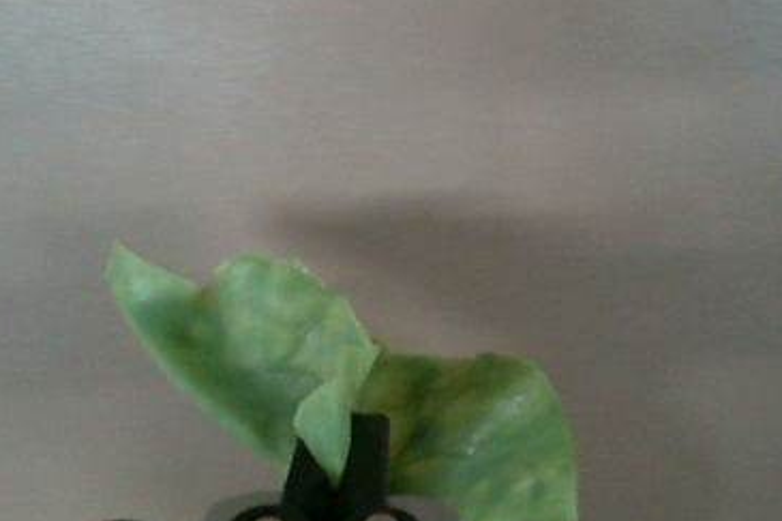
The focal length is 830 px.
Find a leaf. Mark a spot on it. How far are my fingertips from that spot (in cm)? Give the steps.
Where the fingertips would meet: pixel (344, 486), depth ~ 16.4 cm
Leaf: pixel (268, 346), depth ~ 15.4 cm
Forward = object depth - fingertip depth = 15.4 - 16.4 = -1.0 cm
Right of the fingertips ~ -1.3 cm
Down from the fingertips ~ -3.0 cm
Distance = sqrt(forward**2 + right**2 + down**2) = sqrt((-1.0)**2 + (-1.3)**2 + (-3.0)**2) = 3.4 cm
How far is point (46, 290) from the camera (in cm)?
26.2
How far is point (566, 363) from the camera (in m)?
0.262
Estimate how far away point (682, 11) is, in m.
0.242
